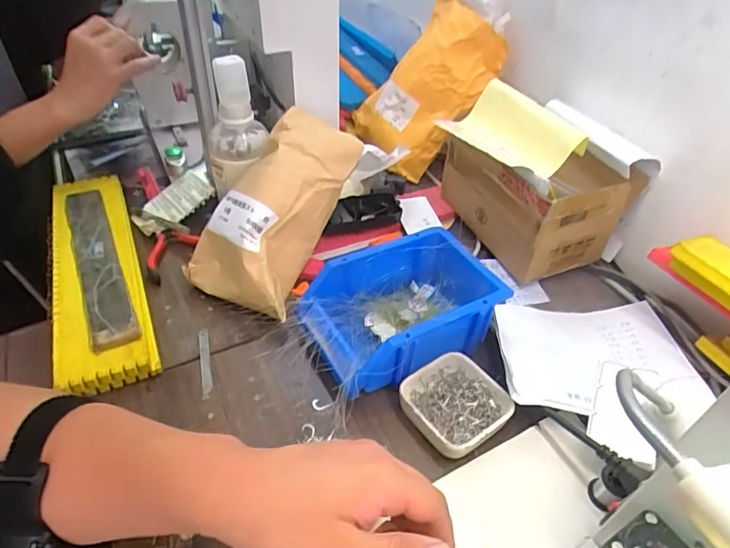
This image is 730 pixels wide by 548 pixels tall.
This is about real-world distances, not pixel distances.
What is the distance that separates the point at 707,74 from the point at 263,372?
52.0 cm

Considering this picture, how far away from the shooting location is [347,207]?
64.4cm

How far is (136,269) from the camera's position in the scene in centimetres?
55.9

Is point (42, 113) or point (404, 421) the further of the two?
point (42, 113)

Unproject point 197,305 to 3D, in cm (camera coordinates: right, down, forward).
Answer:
(-18.7, 3.5, 55.0)

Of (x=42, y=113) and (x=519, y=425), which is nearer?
(x=519, y=425)

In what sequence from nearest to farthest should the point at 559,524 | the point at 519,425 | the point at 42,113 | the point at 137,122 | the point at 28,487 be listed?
the point at 28,487, the point at 559,524, the point at 519,425, the point at 42,113, the point at 137,122

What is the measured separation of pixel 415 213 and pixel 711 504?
527 mm

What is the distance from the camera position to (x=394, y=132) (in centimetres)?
77.1

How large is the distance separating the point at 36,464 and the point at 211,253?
0.943 feet

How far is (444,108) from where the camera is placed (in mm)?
701

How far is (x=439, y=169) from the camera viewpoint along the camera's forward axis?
75.3 centimetres

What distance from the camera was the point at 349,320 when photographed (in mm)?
492

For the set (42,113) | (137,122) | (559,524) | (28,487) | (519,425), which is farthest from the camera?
(137,122)

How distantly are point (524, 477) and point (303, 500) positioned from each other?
23.3cm

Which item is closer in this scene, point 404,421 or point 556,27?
point 404,421

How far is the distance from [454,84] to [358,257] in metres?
0.348

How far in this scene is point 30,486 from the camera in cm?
28.3

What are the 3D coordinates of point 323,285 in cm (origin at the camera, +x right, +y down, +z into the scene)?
(-4.2, 1.1, 49.6)

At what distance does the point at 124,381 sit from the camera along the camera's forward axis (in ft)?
1.510

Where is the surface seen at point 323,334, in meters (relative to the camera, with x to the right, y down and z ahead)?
(-0.039, 0.057, 0.464)

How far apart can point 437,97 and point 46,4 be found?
71.1 centimetres

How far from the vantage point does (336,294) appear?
505 mm
